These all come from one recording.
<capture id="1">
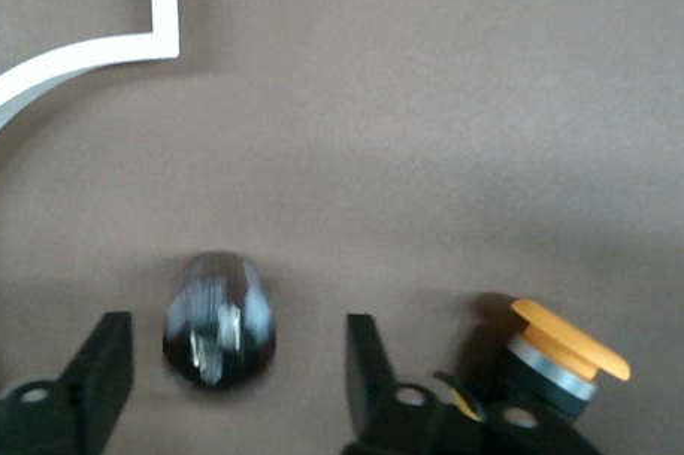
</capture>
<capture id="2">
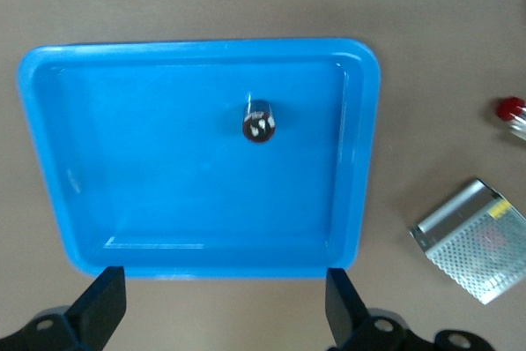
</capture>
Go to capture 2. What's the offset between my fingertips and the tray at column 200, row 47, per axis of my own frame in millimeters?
left 31 mm; up 146 mm; forward 147 mm
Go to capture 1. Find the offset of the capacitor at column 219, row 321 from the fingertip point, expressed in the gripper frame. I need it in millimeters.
left 3 mm; up 19 mm; back 16 mm
